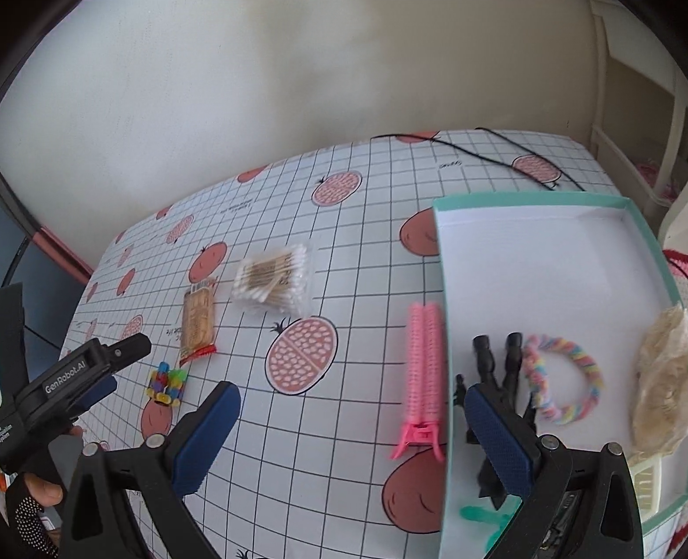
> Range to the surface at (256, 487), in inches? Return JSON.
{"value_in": 6.2}
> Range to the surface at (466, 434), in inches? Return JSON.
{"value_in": 5.4}
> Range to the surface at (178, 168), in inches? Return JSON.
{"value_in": 21.5}
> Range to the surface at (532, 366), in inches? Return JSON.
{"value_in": 5.0}
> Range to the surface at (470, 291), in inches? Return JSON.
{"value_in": 7.7}
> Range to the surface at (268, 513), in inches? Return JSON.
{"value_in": 5.7}
